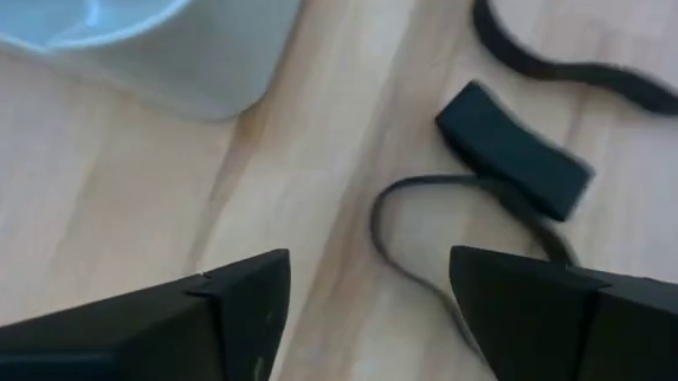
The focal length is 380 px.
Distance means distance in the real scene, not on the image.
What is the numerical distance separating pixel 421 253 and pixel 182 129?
0.331 ft

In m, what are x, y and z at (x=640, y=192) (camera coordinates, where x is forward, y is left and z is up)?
(0.145, -0.114, -0.001)

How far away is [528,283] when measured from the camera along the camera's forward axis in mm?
74

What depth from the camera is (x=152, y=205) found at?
0.141 m

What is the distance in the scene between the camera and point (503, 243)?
0.143 meters

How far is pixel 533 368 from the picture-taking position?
72 millimetres

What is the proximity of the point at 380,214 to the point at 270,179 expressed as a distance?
0.141 ft

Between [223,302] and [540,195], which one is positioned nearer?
[223,302]

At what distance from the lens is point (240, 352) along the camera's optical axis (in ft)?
0.237

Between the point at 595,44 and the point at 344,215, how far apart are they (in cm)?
11.8

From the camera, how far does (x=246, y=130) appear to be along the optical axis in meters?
0.144

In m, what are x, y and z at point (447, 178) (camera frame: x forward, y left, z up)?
(0.140, -0.040, 0.004)

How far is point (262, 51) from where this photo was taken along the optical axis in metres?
0.134

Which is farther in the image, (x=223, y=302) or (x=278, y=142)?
(x=278, y=142)

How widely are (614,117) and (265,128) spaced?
0.133 metres

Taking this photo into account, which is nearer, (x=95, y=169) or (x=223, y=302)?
(x=223, y=302)

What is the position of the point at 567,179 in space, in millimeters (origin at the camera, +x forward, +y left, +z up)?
(133, -79, 4)

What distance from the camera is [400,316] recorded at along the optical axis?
0.140 m

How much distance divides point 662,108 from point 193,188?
0.175m

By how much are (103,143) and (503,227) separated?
15.3 cm

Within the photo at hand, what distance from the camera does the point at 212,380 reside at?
0.061 m
